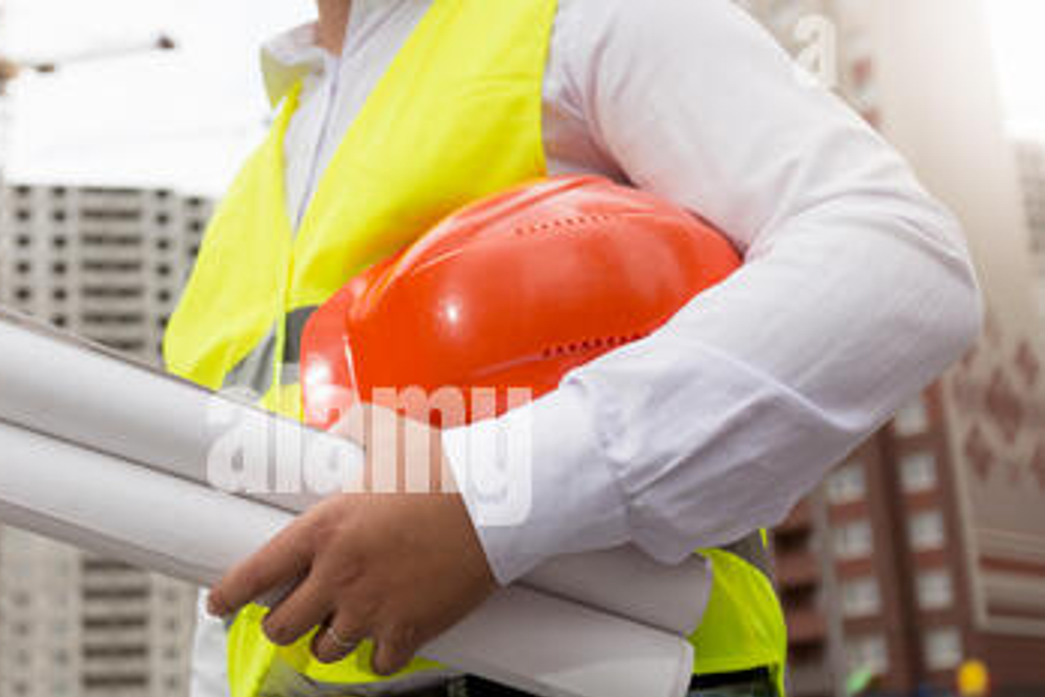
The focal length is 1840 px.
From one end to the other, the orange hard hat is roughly twenty-seven centimetres.
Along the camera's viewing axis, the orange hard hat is one hundred fourteen centimetres out.
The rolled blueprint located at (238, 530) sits one hundred seven centimetres from the camera.
